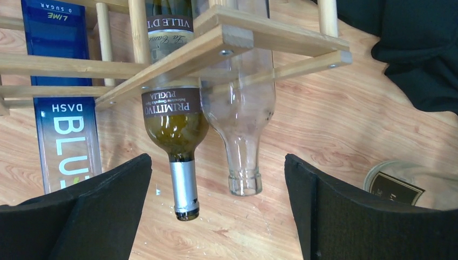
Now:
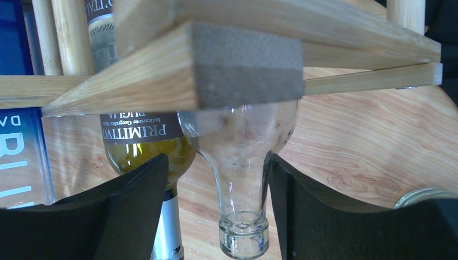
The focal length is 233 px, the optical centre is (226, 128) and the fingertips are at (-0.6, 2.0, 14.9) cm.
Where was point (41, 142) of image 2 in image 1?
[94, 125]
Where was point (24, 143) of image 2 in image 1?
[84, 124]
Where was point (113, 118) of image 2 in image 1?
[153, 98]
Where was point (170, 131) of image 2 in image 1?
[192, 107]
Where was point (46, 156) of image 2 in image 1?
[96, 136]
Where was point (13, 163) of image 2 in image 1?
[76, 138]
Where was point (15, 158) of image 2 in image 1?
[78, 134]
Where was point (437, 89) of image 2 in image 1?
[390, 83]
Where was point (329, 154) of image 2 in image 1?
[311, 136]
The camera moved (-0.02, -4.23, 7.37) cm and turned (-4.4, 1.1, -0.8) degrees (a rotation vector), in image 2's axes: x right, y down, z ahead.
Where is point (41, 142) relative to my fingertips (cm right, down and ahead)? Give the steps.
Same point in image 1: (94, 125)
Lens distortion: small
Without the rotation = (94, 125) rotated by (4.4, -1.1, 0.8) degrees = (88, 105)
Disparity in x = 88 - 41 = 47 px
Pixels from centre = 88 - 226 = -138 px
Depth = (focal length * move right - pixels from centre * move ahead) / disparity = (233 * (-0.02) - (-138) * 7.37) / 47 = (-4.66 - (-1017.06)) / 47 = 1012.4 / 47 = 21.5 cm
Right of the camera: about -17.3 cm
Down from the camera: about 1.3 cm
From the fingertips = (right, down, depth) - fingertips = (-17.3, 1.3, 21.5) - (-0.6, 2.0, 14.9) = (-16.7, -0.7, 6.6) cm
Between the fingers? no
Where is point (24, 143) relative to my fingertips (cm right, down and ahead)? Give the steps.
Same point in image 1: (84, 124)
Lens distortion: small
Without the rotation = (84, 124) rotated by (4.4, -1.1, 0.8) degrees = (77, 104)
Disparity in x = 77 - 24 = 53 px
Pixels from centre = 77 - 226 = -149 px
Depth = (focal length * move right - pixels from centre * move ahead) / disparity = (233 * (-0.02) - (-149) * 7.37) / 53 = (-4.66 - (-1098.13)) / 53 = 1093.47 / 53 = 20.6 cm
Right of the camera: about -18.1 cm
Down from the camera: about 1.3 cm
From the fingertips = (right, down, depth) - fingertips = (-18.1, 1.3, 20.6) - (-0.6, 2.0, 14.9) = (-17.5, -0.7, 5.7) cm
Between the fingers? no
